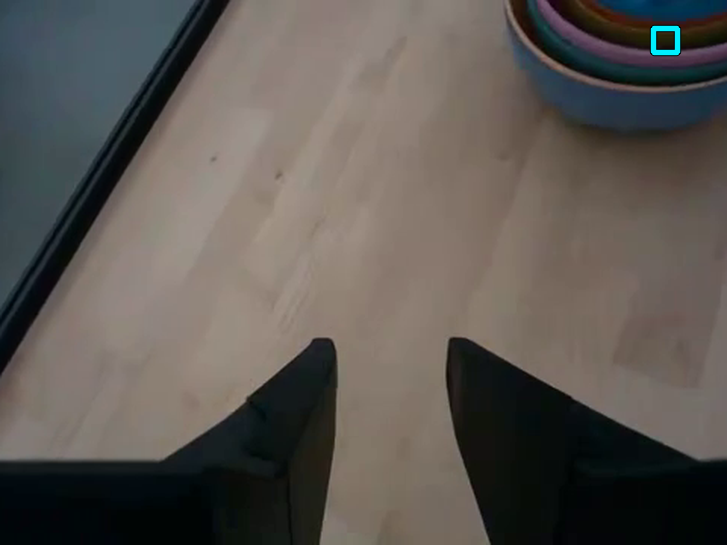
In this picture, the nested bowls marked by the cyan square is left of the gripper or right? right
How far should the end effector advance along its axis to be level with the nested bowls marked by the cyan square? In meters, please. 0.181
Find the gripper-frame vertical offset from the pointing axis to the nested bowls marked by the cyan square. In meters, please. 0.085 up
